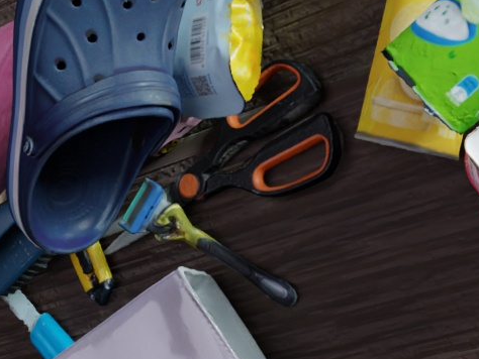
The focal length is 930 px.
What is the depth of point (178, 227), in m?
0.673
